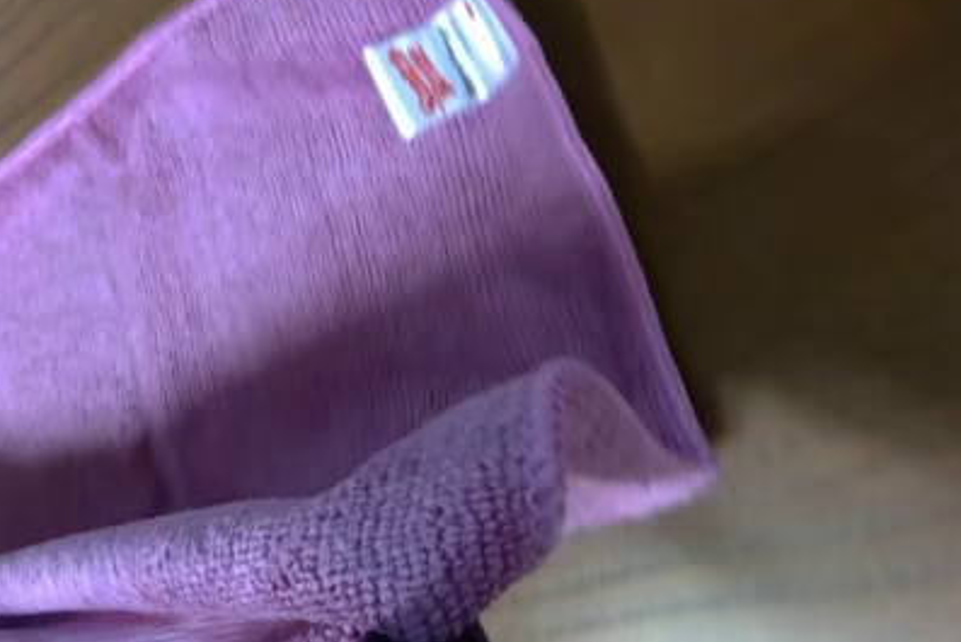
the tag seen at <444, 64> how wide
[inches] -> Roughly 0.8 inches.
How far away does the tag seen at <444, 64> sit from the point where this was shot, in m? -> Roughly 0.170 metres.
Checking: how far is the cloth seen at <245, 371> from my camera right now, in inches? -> Roughly 8.2 inches.
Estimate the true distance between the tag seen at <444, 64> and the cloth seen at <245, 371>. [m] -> Roughly 0.092 metres.
